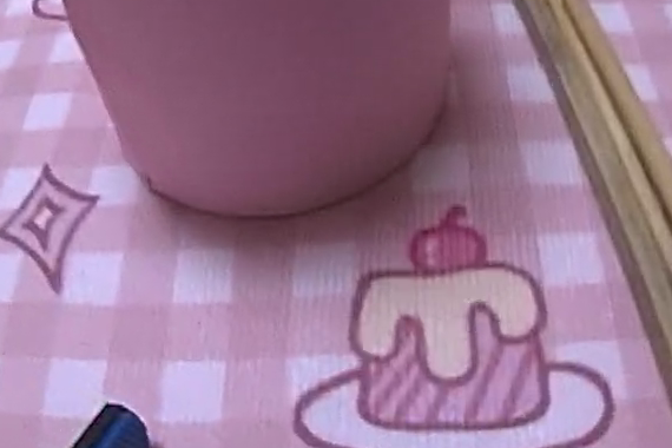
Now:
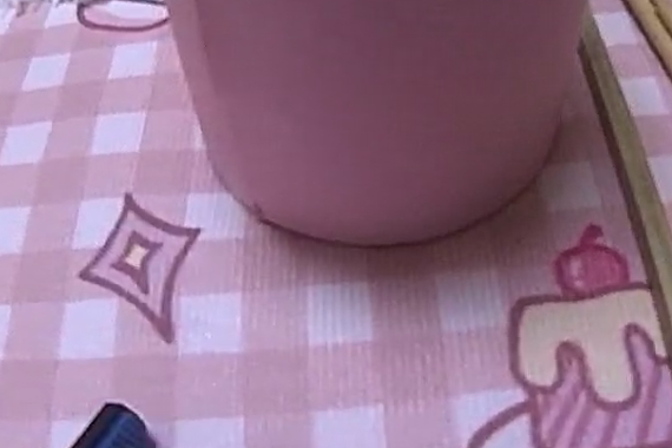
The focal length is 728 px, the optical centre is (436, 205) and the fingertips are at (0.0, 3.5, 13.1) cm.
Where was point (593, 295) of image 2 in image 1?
[444, 272]
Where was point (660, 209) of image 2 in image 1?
[529, 193]
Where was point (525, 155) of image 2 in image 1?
[393, 136]
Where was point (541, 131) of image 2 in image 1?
[415, 114]
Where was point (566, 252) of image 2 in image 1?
[425, 231]
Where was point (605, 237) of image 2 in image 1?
[468, 218]
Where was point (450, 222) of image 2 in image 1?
[318, 197]
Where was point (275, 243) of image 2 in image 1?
[160, 211]
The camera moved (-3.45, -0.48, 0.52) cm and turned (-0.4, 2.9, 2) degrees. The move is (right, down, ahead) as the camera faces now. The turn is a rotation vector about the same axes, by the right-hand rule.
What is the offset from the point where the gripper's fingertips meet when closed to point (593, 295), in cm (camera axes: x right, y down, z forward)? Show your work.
In image 1: (444, 272)
Lens distortion: small
With the camera's turn undone = (444, 272) rotated by (0.4, -2.9, -2) degrees = (409, 267)
Shift in x = 409 - 593 = -184 px
Pixels from centre = 409 - 436 = -27 px
Depth = (focal length · move right - pixels from centre · move ahead) / shift = (728 · (-3.45) - (-27) · 0.52) / (-184) = (-2511.6 - (-14.04)) / (-184) = -2497.56 / (-184) = 13.6 cm
Right of the camera = (x - centre x) · depth / focal length = (593 - 436) · 13.6 / 728 = 2.9 cm
Down from the camera = (y - centre y) · depth / focal length = (295 - 205) · 13.6 / 728 = 1.7 cm
From the fingertips = (right, down, depth) - fingertips = (2.9, 1.7, 13.6) - (0.0, 3.5, 13.1) = (2.9, -1.8, 0.5) cm
Would closing now pinch that exact spot? maybe
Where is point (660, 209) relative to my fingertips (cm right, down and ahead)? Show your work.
In image 1: (529, 193)
Lens distortion: small
With the camera's turn undone = (529, 193) rotated by (0.4, -2.9, -2) degrees = (491, 185)
Shift in x = 491 - 660 = -169 px
Pixels from centre = 491 - 436 = 55 px
Depth = (focal length · move right - pixels from centre · move ahead) / shift = (728 · (-3.45) - 55 · 0.52) / (-169) = (-2511.6 - 28.6) / (-169) = -2540.2 / (-169) = 15.0 cm
Right of the camera ≈ 4.8 cm
Down from the camera ≈ 0.1 cm
From the fingertips = (right, down, depth) - fingertips = (4.8, 0.1, 15.0) - (0.0, 3.5, 13.1) = (4.8, -3.4, 1.9) cm
Would closing now pinch that exact spot? no
